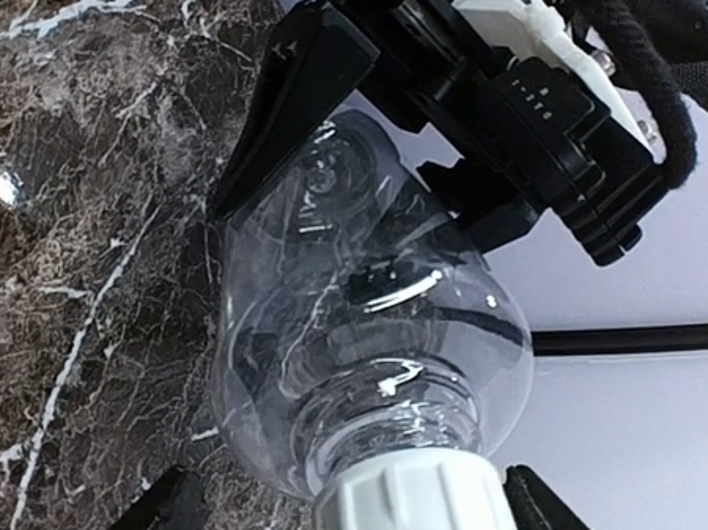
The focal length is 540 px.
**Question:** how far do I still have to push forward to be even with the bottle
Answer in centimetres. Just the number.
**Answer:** 1

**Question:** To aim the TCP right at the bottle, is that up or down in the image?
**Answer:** up

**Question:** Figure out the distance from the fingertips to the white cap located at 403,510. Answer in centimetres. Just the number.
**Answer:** 3

